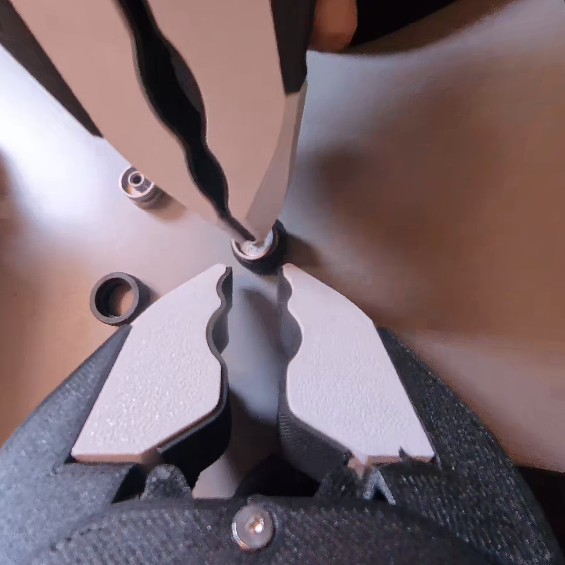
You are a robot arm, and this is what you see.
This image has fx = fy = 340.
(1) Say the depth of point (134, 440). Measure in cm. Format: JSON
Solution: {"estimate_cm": 6.2}
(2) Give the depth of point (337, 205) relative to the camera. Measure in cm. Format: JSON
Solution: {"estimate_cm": 15.6}
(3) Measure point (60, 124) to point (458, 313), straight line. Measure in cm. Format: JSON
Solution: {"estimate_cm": 21.5}
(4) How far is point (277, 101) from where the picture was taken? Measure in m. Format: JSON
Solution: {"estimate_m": 0.082}
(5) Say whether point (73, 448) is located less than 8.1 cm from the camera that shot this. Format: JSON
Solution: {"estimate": true}
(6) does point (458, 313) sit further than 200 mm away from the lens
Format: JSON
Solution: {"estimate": false}
